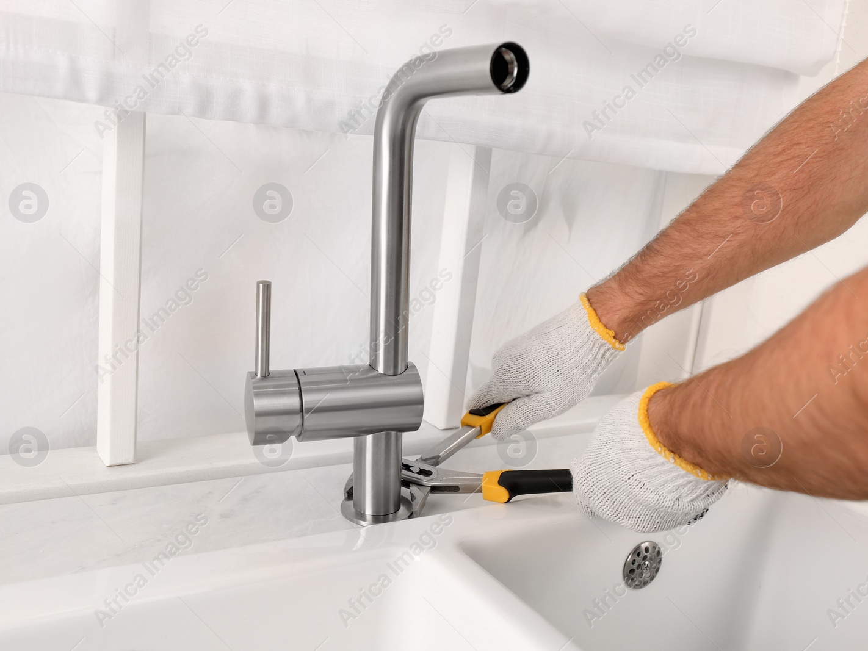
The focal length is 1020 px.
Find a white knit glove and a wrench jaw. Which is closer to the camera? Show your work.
White knit glove: pixel (639, 474), depth ≈ 68.6 cm
Wrench jaw: pixel (428, 483), depth ≈ 82.7 cm
Depths: 68.6 < 82.7
Closer to the camera: white knit glove
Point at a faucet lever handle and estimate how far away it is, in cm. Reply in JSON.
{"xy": [263, 328], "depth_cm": 72.8}
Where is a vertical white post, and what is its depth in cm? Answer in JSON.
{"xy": [120, 290], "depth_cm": 79.4}
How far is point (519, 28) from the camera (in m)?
0.854
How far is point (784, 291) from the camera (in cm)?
111.9
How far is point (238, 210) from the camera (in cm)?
90.8
